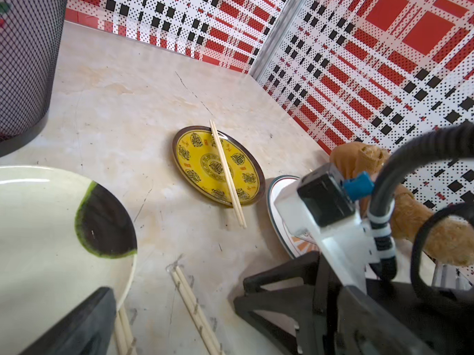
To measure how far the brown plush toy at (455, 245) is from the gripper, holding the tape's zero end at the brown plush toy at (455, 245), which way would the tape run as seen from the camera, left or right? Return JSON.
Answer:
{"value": "left"}
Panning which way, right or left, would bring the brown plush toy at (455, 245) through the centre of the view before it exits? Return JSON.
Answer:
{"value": "right"}
